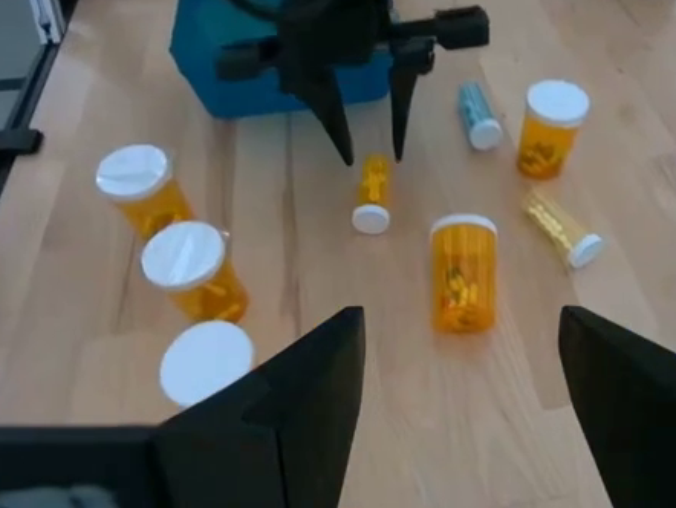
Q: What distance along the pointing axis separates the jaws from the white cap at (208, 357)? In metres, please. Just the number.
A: 0.113
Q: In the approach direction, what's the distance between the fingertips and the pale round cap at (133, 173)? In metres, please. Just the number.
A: 0.214
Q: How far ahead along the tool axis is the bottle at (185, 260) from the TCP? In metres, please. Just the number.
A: 0.160
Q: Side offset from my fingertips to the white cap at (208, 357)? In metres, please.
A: left 0.112
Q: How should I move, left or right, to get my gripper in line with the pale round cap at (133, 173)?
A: left
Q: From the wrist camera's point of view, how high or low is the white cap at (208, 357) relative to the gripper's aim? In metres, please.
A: down 0.084
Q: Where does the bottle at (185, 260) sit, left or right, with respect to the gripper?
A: left
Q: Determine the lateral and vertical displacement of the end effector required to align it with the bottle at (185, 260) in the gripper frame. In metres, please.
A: left 0.139 and down 0.052
